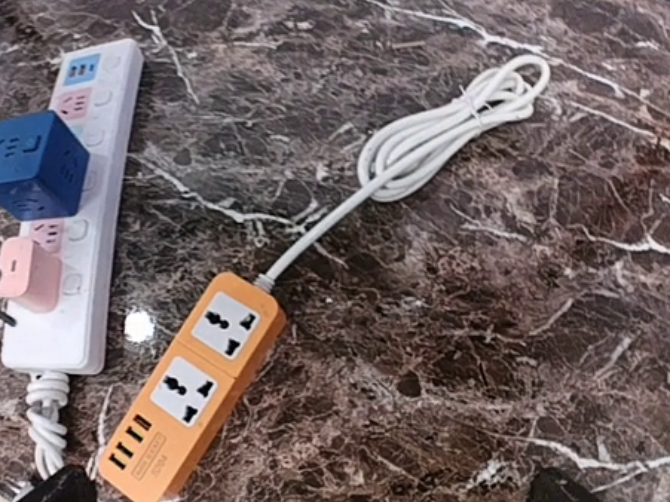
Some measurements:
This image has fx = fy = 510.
the pink plug at (28, 271) depth = 28.8 centimetres
the white strip at (80, 214) depth = 34.8 centimetres
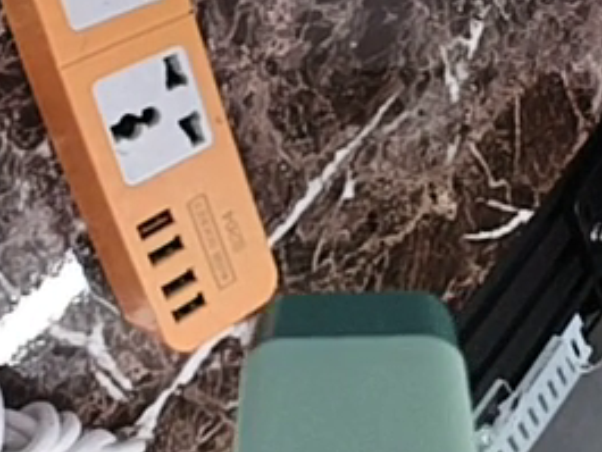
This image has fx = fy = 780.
the orange strip at (123, 91) depth = 22.6 centimetres
point (432, 119) depth = 35.3 centimetres
